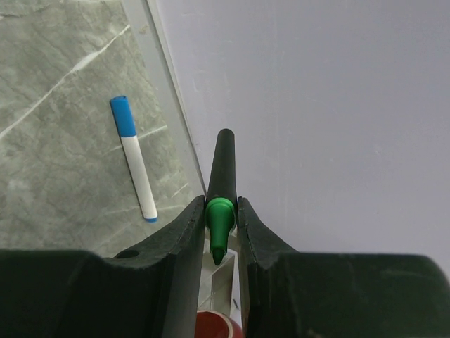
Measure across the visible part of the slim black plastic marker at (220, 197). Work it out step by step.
True span ≈ 1.5 cm
Endpoints: (207, 197), (236, 197)
Apparent span = 236 - 207 = 29 px
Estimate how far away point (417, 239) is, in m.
0.278
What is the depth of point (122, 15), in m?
0.199
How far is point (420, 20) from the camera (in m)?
0.160
